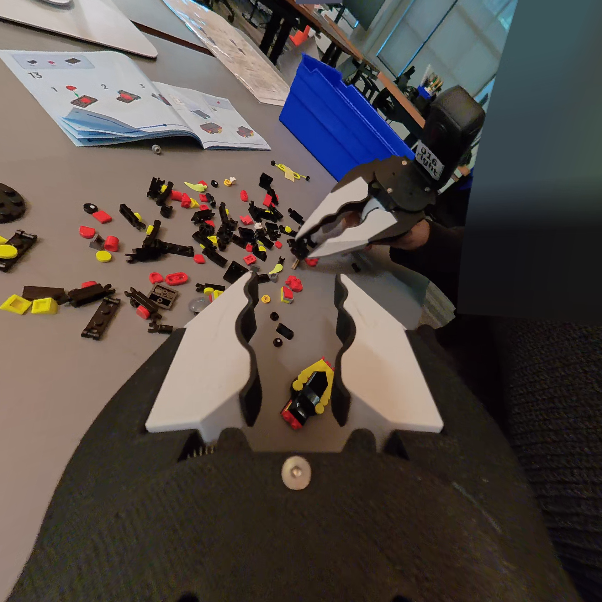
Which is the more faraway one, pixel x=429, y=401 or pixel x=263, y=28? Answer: pixel x=263, y=28
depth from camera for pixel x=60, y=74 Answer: 0.219 metres
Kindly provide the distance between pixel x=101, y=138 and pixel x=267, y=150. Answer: 0.232 metres
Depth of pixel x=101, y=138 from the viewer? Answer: 0.216 metres
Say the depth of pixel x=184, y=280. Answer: 0.192 metres
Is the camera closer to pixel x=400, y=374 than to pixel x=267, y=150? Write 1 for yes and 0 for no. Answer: 1
